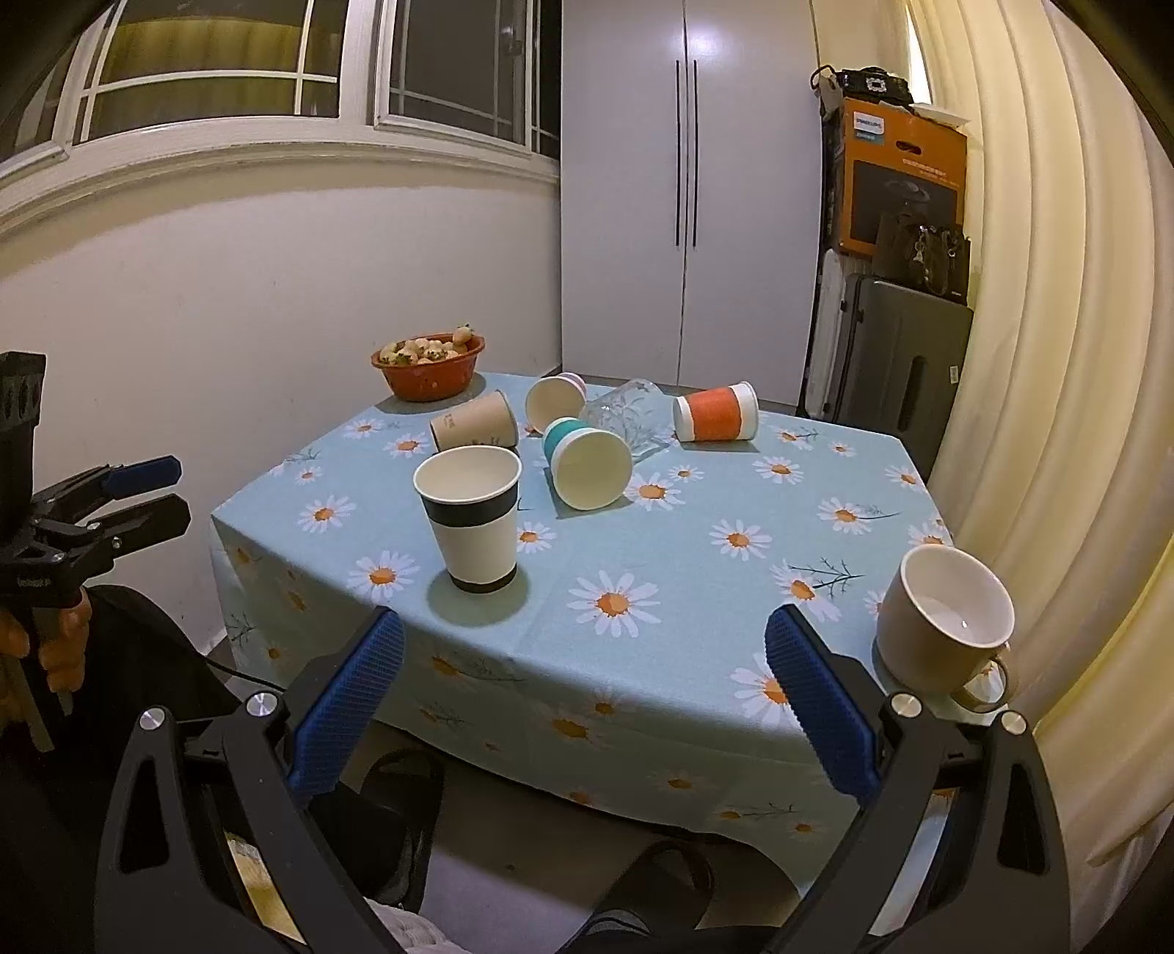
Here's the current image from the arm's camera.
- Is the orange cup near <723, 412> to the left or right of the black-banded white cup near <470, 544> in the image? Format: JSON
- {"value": "right"}
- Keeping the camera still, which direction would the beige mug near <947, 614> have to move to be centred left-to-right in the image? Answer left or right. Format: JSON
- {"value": "left"}
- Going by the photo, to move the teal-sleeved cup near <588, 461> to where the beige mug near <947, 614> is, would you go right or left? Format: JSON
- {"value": "right"}
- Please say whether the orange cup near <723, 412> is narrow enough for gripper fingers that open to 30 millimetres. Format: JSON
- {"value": false}
